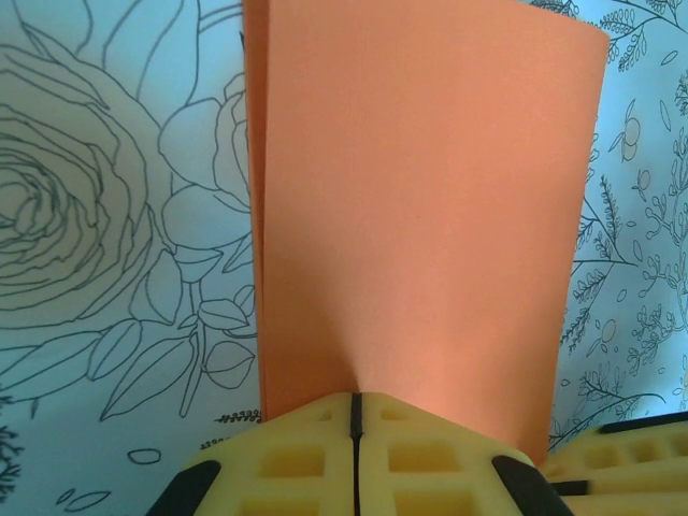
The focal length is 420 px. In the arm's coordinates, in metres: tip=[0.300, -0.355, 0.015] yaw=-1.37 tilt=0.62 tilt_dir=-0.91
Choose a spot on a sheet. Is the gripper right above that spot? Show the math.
Sheet: at (419, 215)
Spot straight below the gripper: (352, 409)
Offset right in the image ≈ 0.016 m
Offset up in the image ≈ 0.043 m
Image right, in the arm's axes = (cos(yaw), sin(yaw)) = (cos(-1.37), sin(-1.37)) = (0.199, -0.980)
Image up, in the arm's axes = (-sin(yaw), cos(yaw)) = (0.980, 0.199)
Move = offset right × image right + offset up × image up = 0.016 × (0.199, -0.980) + 0.043 × (0.980, 0.199) = (0.045, -0.007) m
Target = tip + move = (0.300, -0.355) + (0.045, -0.007) = (0.345, -0.362) m
Length of the move = √(0.045² + (-0.007)²) = 0.046 m
Lined up (within 0.02 m)? 0.046 ≥ 0.02, so no
